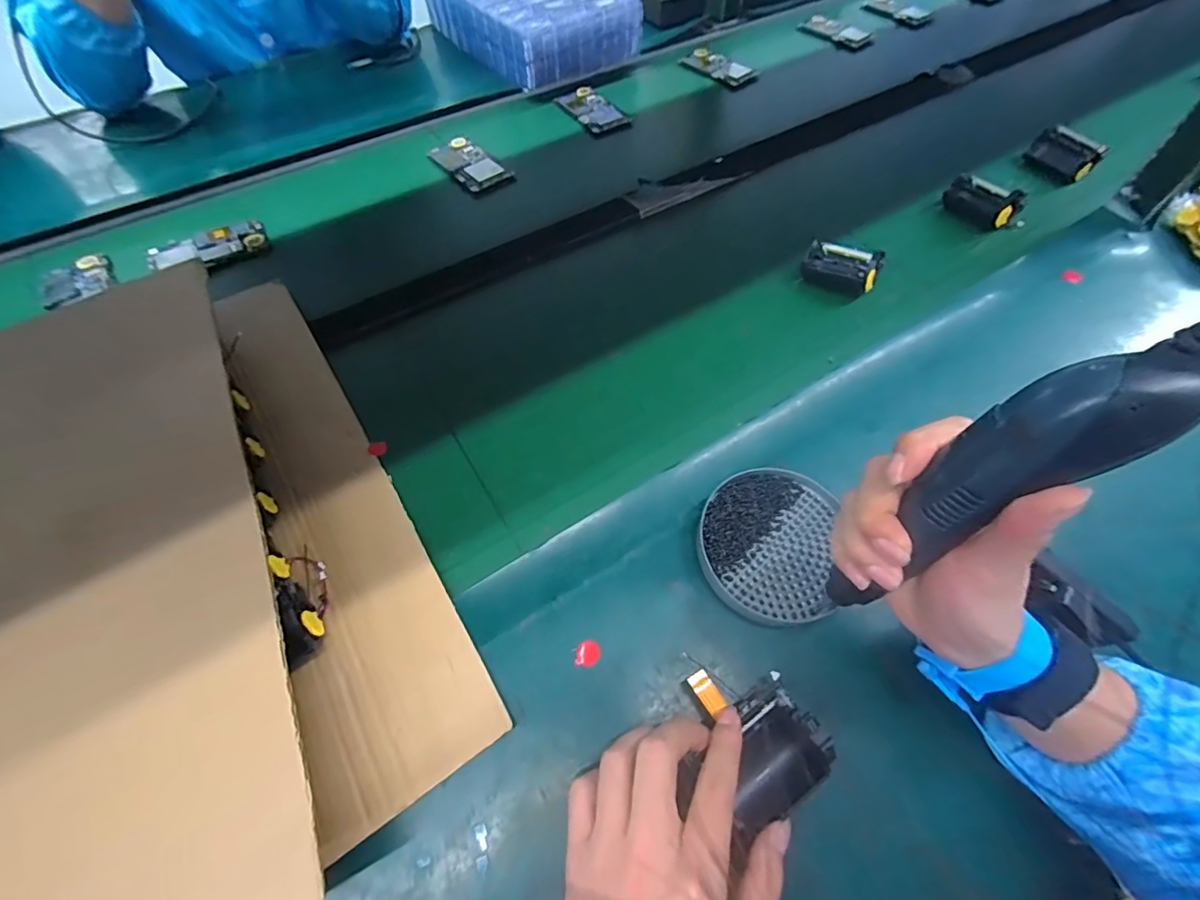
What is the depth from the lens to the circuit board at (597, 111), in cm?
73.5
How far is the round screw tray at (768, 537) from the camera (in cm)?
38.0
